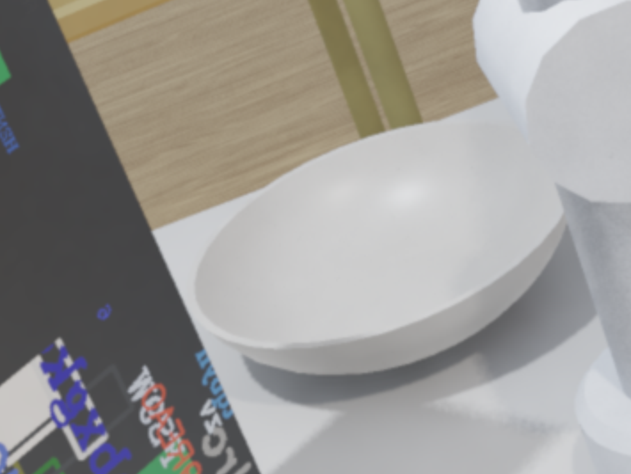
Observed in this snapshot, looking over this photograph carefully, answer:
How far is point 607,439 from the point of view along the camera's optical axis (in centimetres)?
56.0

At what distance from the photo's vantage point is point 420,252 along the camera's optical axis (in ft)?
2.442

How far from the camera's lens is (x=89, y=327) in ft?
1.767

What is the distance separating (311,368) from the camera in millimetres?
665

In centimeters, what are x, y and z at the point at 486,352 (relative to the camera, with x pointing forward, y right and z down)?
(68.0, 5.7, 3.9)

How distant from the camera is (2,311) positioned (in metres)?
0.518

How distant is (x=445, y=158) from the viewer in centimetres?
75.7

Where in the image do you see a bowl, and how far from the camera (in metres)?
(381, 249), 0.755 metres

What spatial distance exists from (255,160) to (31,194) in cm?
182.0

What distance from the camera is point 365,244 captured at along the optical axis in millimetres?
757

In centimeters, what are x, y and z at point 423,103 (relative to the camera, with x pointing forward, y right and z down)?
(231.3, 12.3, -15.2)

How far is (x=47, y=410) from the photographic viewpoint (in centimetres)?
53.2

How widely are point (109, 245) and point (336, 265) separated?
0.222 metres
